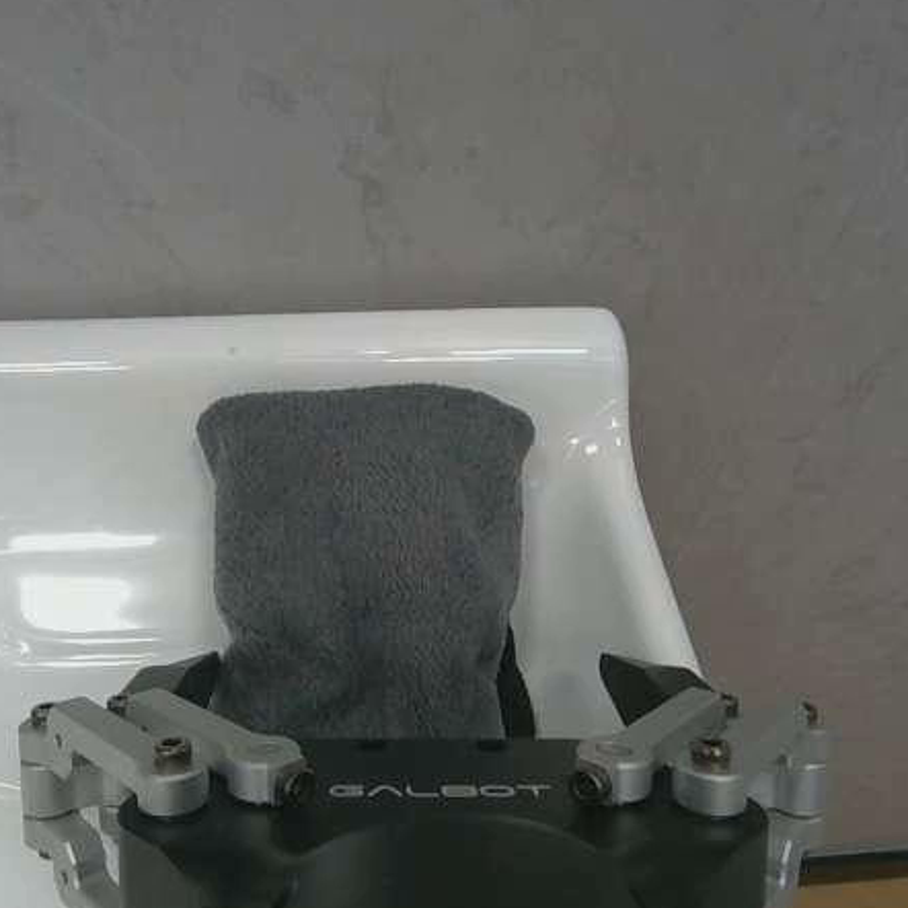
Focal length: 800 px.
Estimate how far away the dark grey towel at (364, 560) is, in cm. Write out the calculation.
Physical size: about 8.1 cm
Opposite edges: (216, 560), (518, 560)
Size in pixels = 518 - 216 = 302 px
Distance = focal length * physical size / size in pixels = 800 * 8.1 / 302 = 21.5 cm
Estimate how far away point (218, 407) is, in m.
0.233
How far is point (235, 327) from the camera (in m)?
0.255
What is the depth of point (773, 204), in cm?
25.0
